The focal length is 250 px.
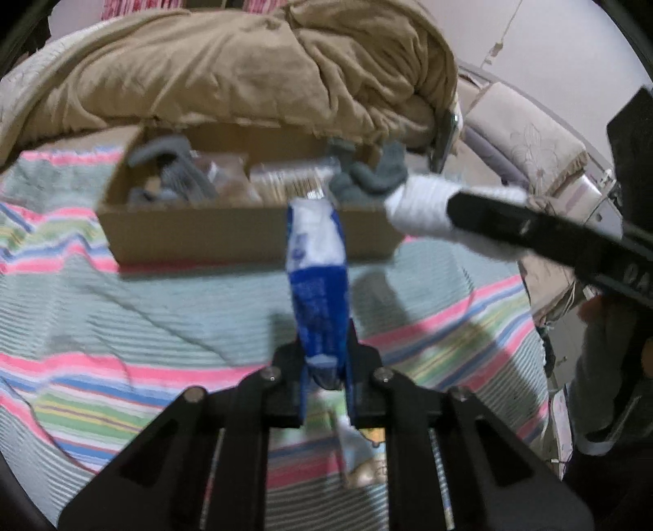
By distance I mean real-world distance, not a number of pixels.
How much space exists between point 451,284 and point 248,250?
8.48 inches

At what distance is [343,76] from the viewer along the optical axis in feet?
1.287

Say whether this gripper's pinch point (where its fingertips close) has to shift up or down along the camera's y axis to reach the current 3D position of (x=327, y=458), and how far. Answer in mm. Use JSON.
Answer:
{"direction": "down", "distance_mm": 91}

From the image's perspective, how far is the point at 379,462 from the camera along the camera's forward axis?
0.375 feet

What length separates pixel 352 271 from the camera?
219 mm

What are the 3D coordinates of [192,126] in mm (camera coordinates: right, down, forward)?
(-125, -131, 186)

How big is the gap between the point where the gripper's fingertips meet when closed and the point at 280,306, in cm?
5.8

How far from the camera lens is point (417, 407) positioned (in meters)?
0.063

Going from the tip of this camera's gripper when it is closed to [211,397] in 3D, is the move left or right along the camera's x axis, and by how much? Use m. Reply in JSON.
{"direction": "left", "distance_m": 0.038}

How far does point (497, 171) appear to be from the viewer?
3.007 feet

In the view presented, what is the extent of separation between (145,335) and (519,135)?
1.510m

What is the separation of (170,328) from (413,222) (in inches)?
6.49

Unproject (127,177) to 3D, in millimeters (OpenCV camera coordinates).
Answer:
(-161, -71, 148)

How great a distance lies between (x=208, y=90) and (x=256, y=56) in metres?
0.106

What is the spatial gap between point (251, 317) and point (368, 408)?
0.118 meters

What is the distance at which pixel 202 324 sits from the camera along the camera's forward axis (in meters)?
0.152

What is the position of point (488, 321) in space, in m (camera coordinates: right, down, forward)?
(0.173, 0.060, 0.219)

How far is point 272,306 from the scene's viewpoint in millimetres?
177

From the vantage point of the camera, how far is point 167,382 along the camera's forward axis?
0.125 meters

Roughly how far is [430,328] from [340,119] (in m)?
0.418

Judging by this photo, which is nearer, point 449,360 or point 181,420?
point 181,420

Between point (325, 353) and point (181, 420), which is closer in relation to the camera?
point (181, 420)

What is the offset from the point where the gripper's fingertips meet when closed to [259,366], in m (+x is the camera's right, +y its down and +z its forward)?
(-0.045, 0.035, 0.029)

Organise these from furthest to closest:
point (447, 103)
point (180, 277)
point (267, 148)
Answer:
1. point (447, 103)
2. point (267, 148)
3. point (180, 277)

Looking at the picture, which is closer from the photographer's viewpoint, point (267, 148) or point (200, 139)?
point (200, 139)

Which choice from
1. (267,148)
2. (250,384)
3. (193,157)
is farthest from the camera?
(267,148)

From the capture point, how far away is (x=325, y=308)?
0.240 feet
